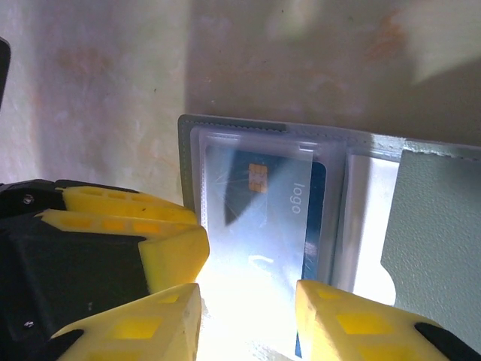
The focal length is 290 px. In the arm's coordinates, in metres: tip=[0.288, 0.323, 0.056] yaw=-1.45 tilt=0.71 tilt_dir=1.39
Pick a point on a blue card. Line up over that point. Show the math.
Blue card: at (270, 203)
Spot straight below the gripper: (296, 257)
Error right in the picture ≈ -0.012 m
Error up in the picture ≈ 0.021 m
Picture right, in the arm's axes = (cos(yaw), sin(yaw)) = (cos(-1.45), sin(-1.45)) = (0.121, -0.993)
Picture up, in the arm's axes = (-sin(yaw), cos(yaw)) = (0.993, 0.121)
Move = error right × picture right + error up × picture up = -0.012 × (0.121, -0.993) + 0.021 × (0.993, 0.121) = (0.019, 0.014) m
Goal = tip + move = (0.288, 0.323) + (0.019, 0.014) = (0.307, 0.337) m
Distance to move = √(0.019² + 0.014²) = 0.024 m
Lined up before moving (within 0.02 m)? 0.024 ≥ 0.02, so no
